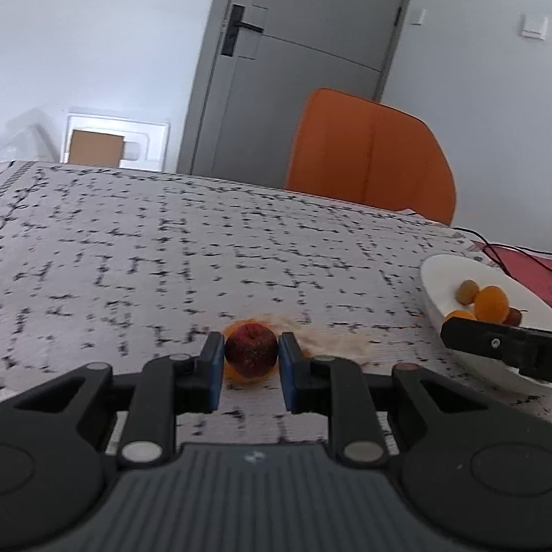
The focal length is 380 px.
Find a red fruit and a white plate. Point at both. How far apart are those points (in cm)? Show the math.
Red fruit: at (250, 348), depth: about 13.6 cm
White plate: at (445, 273), depth: about 35.7 cm
Gap in the image plane: about 20.0 cm
Depth gap = 35.7 - 13.6 = 22.1 cm
Distance = sqrt(gap in the image plane^2 + depth gap^2) = sqrt(20.0^2 + 22.1^2) = 29.8 cm
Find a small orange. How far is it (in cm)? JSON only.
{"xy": [492, 307], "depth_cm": 31.4}
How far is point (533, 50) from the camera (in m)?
0.808
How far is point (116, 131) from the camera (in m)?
1.523
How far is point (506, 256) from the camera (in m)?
0.579
